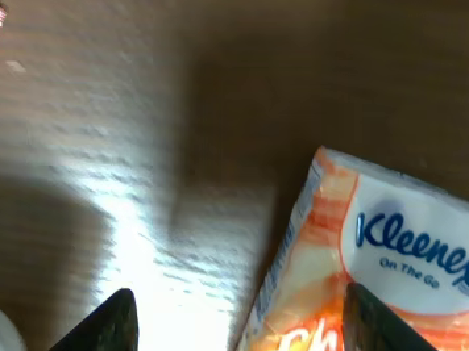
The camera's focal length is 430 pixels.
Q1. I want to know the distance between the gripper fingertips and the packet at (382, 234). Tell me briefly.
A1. 3.9 cm in a straight line.

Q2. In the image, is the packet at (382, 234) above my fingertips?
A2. Yes.

